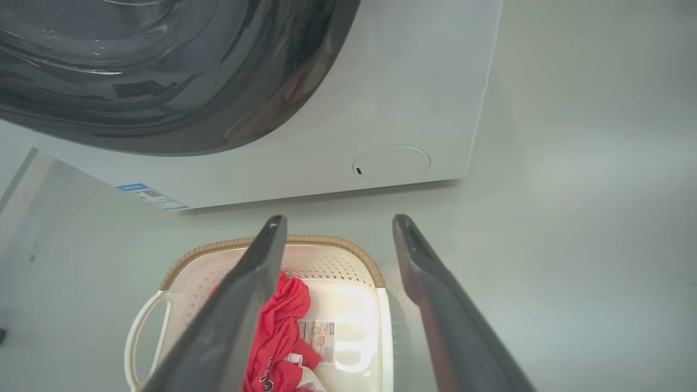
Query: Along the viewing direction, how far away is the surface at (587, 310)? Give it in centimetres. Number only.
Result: 32.8
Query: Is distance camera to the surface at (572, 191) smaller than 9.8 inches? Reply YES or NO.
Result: NO
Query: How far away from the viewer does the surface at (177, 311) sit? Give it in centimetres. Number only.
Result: 33.1
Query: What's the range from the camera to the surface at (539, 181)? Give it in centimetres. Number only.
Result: 42.3
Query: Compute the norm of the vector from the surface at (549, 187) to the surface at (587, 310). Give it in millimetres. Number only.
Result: 186
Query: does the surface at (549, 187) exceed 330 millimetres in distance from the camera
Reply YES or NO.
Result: YES
